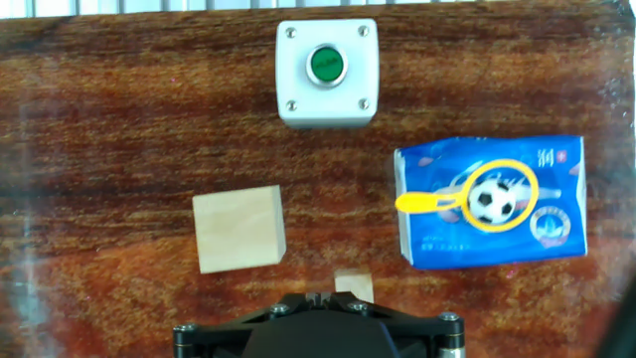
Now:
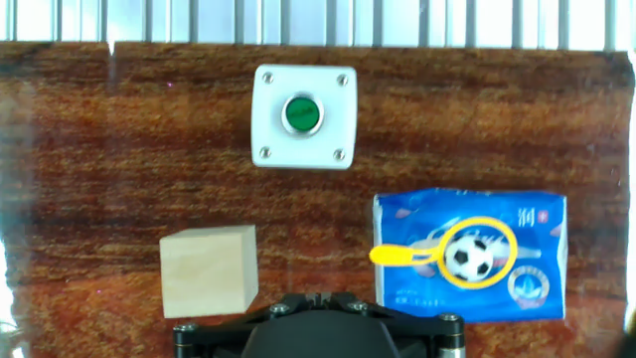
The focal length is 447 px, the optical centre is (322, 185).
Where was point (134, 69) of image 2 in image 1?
[154, 38]
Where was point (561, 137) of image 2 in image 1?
[573, 84]
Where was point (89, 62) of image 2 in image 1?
[109, 34]
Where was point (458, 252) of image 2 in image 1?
[482, 194]
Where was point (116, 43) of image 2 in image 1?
[135, 14]
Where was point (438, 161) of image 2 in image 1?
[456, 113]
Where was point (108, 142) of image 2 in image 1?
[132, 112]
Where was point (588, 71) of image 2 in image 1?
[596, 18]
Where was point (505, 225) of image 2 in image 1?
[526, 166]
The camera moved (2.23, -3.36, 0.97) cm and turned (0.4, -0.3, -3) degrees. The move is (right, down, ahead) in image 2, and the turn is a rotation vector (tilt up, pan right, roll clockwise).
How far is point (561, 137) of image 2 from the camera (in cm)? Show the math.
In image 1: (573, 84)
Lens distortion: small
Corrected for the turn = (573, 84) rotated by (-0.4, 0.3, 3) degrees = (581, 100)
Parallax in y = 100 - 137 = -37 px
Pixels from centre = 100 - 185 = -85 px
Depth = (focal length * move down - pixels from centre * move ahead) / parallax = (447 * (-3.36) - (-85) * 0.97) / (-37) = (-1501.92 - (-82.45)) / (-37) = -1419.47 / (-37) = 38.4 cm
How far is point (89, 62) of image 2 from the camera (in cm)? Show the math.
In image 1: (109, 34)
Lens distortion: small
Corrected for the turn = (109, 34) rotated by (-0.4, 0.3, 3) degrees = (120, 27)
Parallax in y = 27 - 62 = -35 px
Pixels from centre = 27 - 185 = -158 px
Depth = (focal length * move down - pixels from centre * move ahead) / parallax = (447 * (-3.36) - (-158) * 0.97) / (-35) = (-1501.92 - (-153.26)) / (-35) = -1348.66 / (-35) = 38.5 cm
